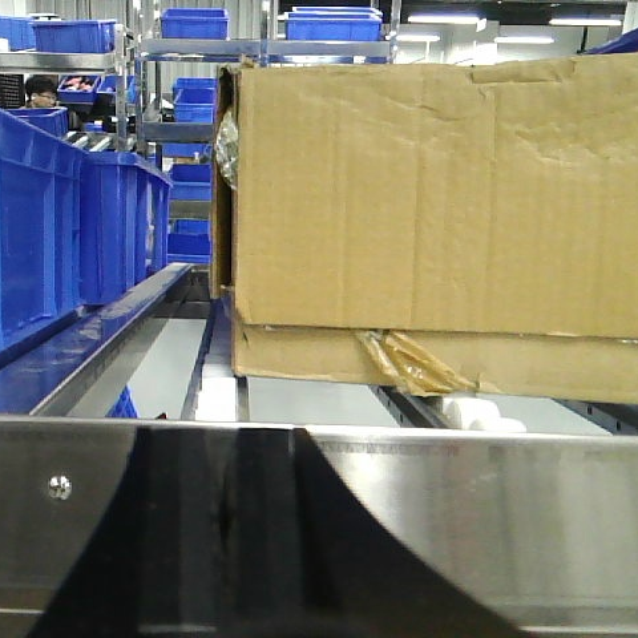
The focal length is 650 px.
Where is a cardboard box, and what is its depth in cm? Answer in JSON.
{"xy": [452, 212], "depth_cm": 38.4}
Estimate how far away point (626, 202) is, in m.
0.368
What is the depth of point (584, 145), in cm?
37.0
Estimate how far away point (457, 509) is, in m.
0.255
